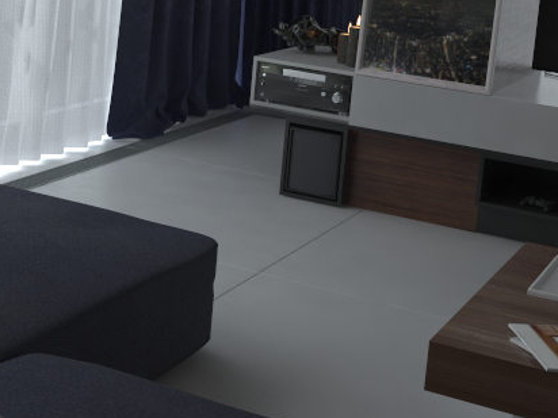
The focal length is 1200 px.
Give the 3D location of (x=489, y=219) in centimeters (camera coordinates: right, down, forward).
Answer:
(74, 3, 430)

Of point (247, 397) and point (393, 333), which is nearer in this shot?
point (247, 397)

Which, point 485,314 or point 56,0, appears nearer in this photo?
point 485,314

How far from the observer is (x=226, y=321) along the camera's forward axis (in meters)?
3.29

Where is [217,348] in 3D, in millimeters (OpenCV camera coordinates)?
(-158, 348, 3108)

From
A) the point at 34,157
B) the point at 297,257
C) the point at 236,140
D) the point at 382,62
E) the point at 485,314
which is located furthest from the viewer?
the point at 236,140

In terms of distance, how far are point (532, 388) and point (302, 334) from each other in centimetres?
104

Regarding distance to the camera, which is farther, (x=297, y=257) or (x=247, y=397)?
(x=297, y=257)

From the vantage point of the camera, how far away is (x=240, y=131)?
5.58 m

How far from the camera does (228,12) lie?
5.83 meters

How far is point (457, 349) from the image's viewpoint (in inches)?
92.2

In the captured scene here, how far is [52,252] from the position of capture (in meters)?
2.70

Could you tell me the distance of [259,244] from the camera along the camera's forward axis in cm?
397

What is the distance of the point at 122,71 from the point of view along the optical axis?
16.9 feet

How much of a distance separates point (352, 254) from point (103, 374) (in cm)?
187

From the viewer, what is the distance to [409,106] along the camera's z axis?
428cm

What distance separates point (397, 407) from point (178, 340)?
531mm

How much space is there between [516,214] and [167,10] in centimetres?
194

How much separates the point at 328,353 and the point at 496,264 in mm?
1054

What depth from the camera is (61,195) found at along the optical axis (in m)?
4.29

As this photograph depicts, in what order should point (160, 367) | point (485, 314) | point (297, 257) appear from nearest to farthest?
1. point (485, 314)
2. point (160, 367)
3. point (297, 257)

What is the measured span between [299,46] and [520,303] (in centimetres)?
235

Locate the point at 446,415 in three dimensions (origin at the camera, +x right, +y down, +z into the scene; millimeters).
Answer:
(382, 468, 2867)
